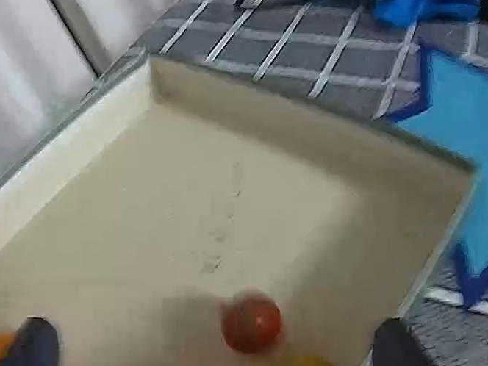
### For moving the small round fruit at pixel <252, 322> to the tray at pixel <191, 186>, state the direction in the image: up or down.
up

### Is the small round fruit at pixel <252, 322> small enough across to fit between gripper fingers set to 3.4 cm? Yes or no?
Yes

